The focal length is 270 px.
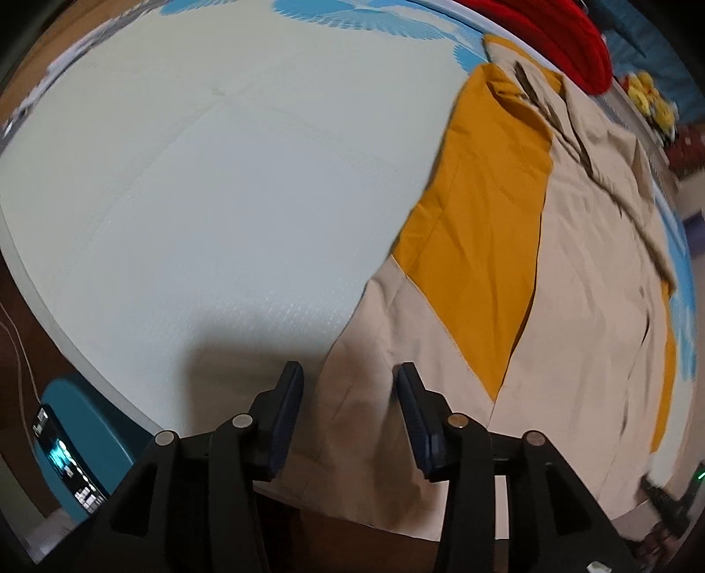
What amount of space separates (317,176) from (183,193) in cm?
8.0

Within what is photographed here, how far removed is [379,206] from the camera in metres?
0.150

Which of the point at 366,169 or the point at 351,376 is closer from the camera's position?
the point at 351,376

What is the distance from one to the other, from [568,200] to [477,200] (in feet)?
0.425

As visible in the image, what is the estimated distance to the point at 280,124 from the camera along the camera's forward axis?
150 mm

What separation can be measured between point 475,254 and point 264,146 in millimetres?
144

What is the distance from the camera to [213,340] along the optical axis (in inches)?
4.50

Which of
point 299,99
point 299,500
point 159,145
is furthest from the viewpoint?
point 299,99

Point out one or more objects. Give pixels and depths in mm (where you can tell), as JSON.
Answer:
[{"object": "red knitted garment", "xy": [568, 39]}, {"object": "pale mat", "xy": [198, 198], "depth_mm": 129}]

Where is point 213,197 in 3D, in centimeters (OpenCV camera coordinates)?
(-7.7, -5.8, 13.1)

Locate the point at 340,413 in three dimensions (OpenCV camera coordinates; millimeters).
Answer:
(-4, 51, 116)

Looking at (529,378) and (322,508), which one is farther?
(529,378)

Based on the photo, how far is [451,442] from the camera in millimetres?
69

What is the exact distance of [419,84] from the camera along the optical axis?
188mm

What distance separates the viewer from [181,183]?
0.129 metres

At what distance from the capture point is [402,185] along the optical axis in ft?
0.514

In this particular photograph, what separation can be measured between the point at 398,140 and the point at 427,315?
124 mm

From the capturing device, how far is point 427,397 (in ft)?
0.294
